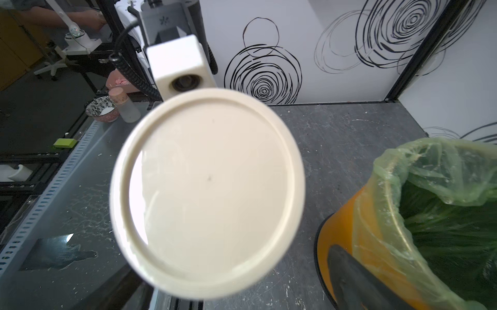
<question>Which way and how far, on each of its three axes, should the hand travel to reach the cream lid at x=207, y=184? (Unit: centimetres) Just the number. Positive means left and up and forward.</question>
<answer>(1.5, 4.6, -0.5)</answer>
